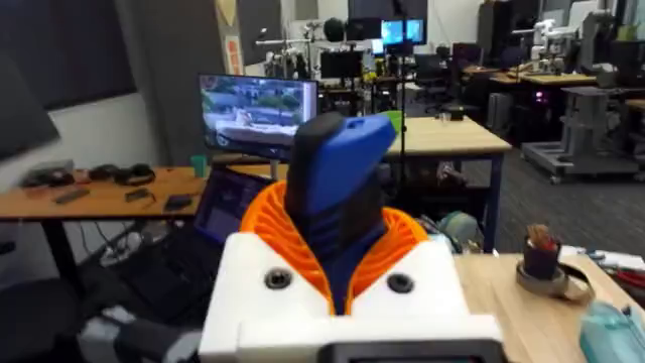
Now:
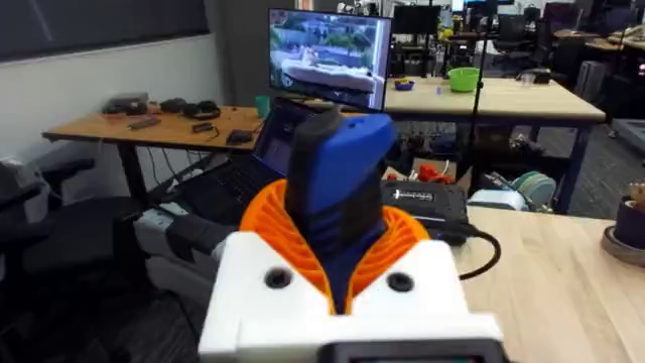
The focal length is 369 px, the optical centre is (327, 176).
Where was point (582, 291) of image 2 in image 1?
[503, 327]
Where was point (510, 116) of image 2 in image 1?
[433, 154]
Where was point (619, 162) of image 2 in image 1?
[531, 182]
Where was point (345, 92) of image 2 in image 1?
[280, 148]
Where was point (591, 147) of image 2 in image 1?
[506, 173]
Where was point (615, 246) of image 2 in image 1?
[526, 280]
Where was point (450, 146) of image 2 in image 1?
[386, 183]
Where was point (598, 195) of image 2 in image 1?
[519, 214]
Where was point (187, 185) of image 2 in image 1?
[126, 265]
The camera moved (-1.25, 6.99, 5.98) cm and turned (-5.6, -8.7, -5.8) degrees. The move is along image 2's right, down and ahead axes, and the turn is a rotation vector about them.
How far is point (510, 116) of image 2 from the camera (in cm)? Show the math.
Same point in image 1: (433, 154)
Lens distortion: small
Corrected for the turn = (433, 154) rotated by (5.6, 8.7, 5.8) degrees = (502, 130)
Shift in y = 130 − 116 = 14 px
Pixels from centre = 130 − 176 = -46 px
Depth = (focal length × move down − pixels from centre × move ahead) / shift = (369 × 6.99 − (-46) × 5.98) / 14 = (2579.31 − (-275.08)) / 14 = 2854.39 / 14 = 203.9 cm
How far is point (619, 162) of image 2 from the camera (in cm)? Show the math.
Same point in image 1: (531, 182)
Lens distortion: small
Corrected for the turn = (531, 182) rotated by (5.6, 8.7, 5.8) degrees = (612, 170)
Shift in y = 170 − 162 = 8 px, too small to triangulate
Estimated depth ≈ 318.5 cm
